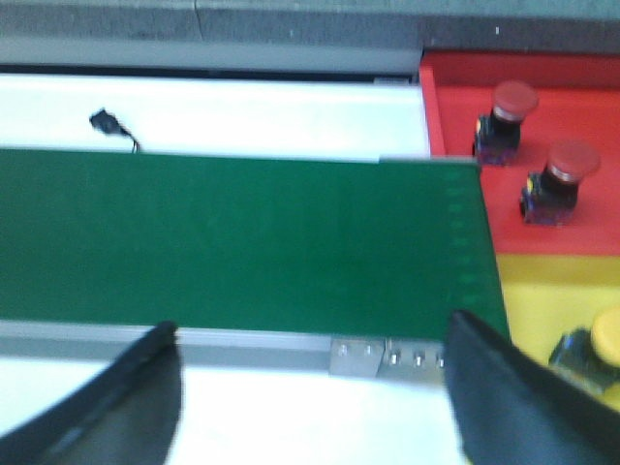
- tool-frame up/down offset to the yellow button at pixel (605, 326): Down 0.090 metres
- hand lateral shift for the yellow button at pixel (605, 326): Right 0.176 metres
